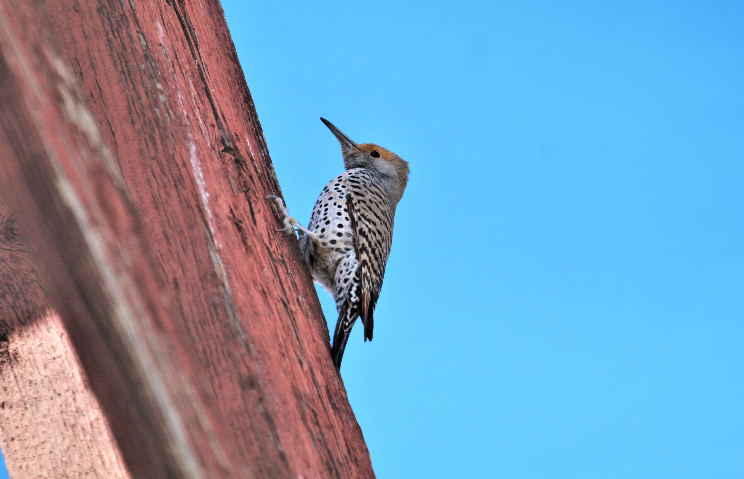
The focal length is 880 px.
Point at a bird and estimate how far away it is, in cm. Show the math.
Location: (351, 233)
Opposite edges: (335, 367), (362, 144)
Size in pixels = √((362 - 335)² + (367 - 144)²) = 225 px
Physical size ≈ 20.5 cm
Depth = focal length · physical size / size in pixels = 880 · 20.5 / 225 = 80.2 cm
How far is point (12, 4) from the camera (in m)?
0.33
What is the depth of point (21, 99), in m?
0.33
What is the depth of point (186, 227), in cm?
43.1
